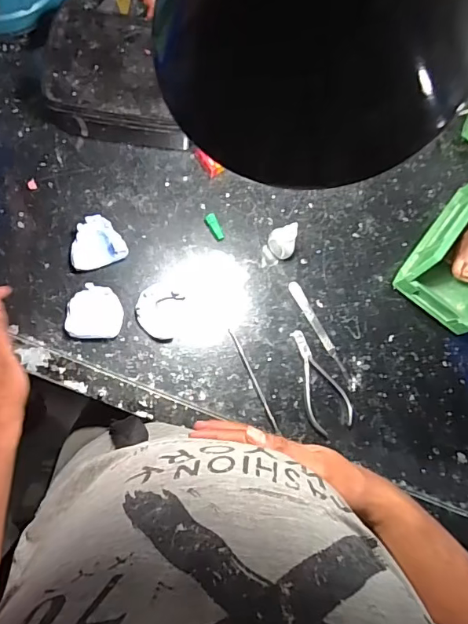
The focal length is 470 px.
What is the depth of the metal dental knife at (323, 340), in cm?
57.1
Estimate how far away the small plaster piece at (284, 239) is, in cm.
55.4
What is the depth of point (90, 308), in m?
0.531
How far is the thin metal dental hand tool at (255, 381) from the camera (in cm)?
55.4
